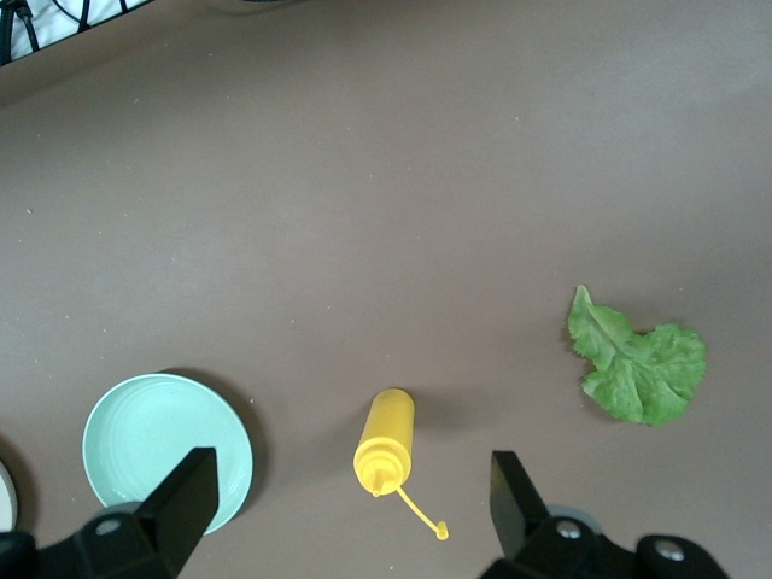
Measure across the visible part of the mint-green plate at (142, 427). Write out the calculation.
Actual size ≈ 19.6 cm
Opposite edges: (85, 426), (251, 469)
Apparent size = sqrt((251 - 85)^2 + (469 - 426)^2) = 171 px
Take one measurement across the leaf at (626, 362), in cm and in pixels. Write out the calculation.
Actual size ≈ 13.5 cm
Opposite edges: (574, 341), (693, 389)
Apparent size = sqrt((693 - 574)^2 + (389 - 341)^2) = 128 px
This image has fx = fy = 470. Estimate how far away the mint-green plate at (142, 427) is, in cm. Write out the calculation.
Distance = focal length * actual size / apparent size = 470 * 19.6 / 171 = 53.9 cm
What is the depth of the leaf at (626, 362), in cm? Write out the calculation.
Distance = focal length * actual size / apparent size = 470 * 13.5 / 128 = 49.6 cm
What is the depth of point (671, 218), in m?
0.472
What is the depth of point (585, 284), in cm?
48.7
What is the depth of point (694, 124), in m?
0.459
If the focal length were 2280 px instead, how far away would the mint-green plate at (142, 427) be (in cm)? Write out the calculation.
Distance = focal length * actual size / apparent size = 2280 * 19.6 / 171 = 261.3 cm
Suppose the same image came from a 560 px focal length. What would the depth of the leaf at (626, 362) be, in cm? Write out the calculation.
Distance = focal length * actual size / apparent size = 560 * 13.5 / 128 = 59.1 cm
